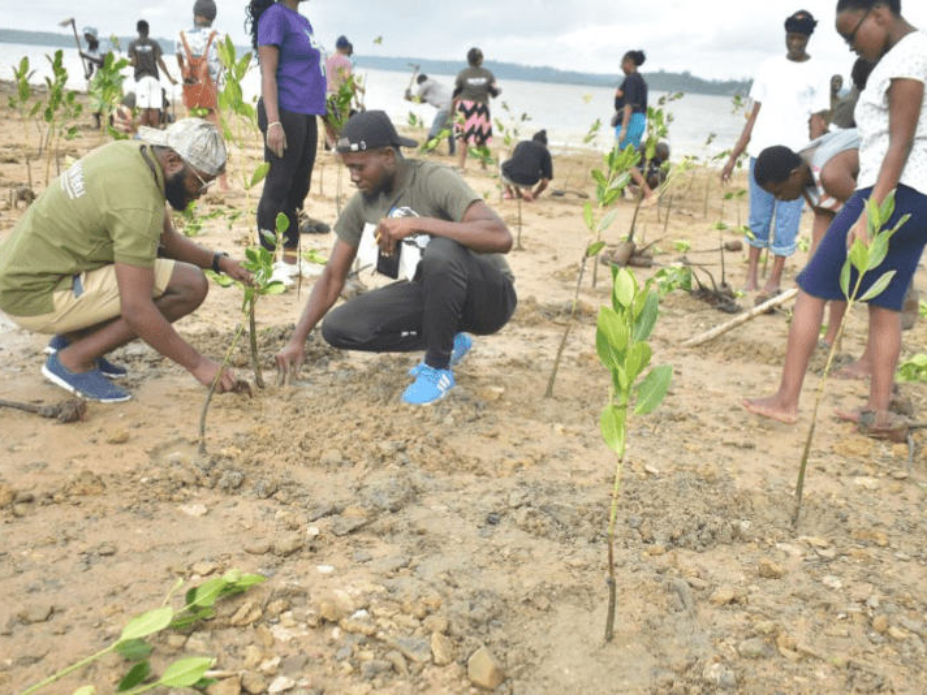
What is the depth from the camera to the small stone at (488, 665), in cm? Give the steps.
Edge pixels: (470, 655), (497, 688)
Physical size across the view ≈ 8.8 cm
Size in pixels = √((497 - 470)² + (688 - 655)²) = 43 px
Focal length ≈ 810 px
Distance = focal length · physical size / size in pixels = 810 · 8.8 / 43 = 165.8 cm
